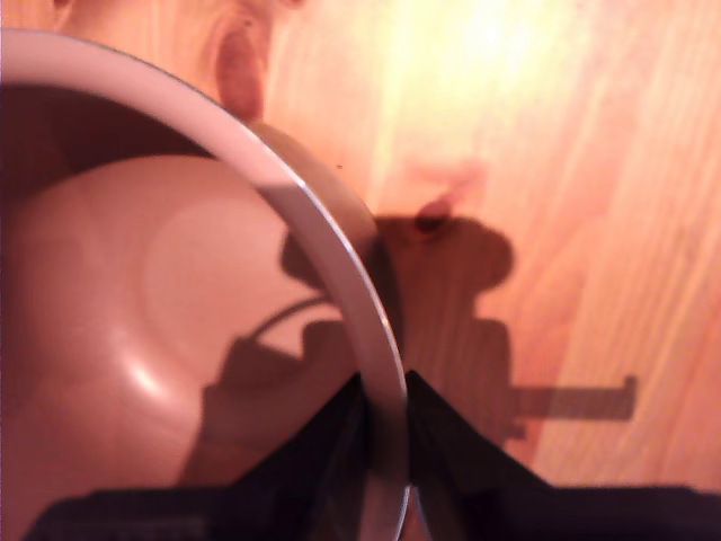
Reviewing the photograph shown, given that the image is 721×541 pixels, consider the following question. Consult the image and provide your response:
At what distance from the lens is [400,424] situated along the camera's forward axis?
0.372ft

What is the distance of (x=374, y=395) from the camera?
11.4 cm

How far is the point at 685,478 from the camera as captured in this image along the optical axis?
0.733ft

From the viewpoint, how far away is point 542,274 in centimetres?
21.2

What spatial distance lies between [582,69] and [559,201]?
50 mm

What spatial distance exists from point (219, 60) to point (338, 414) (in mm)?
172

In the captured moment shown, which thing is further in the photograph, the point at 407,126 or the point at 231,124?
the point at 407,126

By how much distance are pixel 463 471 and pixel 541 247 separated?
14.5 centimetres

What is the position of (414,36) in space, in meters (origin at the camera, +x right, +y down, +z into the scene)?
(0.019, -0.091, 0.201)

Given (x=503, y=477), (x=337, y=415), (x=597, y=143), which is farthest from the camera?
(x=597, y=143)

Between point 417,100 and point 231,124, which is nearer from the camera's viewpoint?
point 231,124

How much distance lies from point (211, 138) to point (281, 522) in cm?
7.1

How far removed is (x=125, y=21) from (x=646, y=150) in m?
0.22

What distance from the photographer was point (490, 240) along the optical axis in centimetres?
21.3

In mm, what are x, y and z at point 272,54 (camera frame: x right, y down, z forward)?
(-38, -89, 212)

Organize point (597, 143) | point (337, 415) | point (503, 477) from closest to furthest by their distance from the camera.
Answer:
1. point (503, 477)
2. point (337, 415)
3. point (597, 143)

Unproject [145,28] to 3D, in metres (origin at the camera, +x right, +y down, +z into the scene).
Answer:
(-0.094, -0.103, 0.220)

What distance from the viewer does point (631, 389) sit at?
0.22 m

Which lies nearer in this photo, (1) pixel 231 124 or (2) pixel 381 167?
(1) pixel 231 124

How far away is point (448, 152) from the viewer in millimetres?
208

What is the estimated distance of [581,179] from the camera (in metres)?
0.20

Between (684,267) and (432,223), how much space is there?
100 millimetres

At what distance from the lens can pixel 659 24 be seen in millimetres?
185
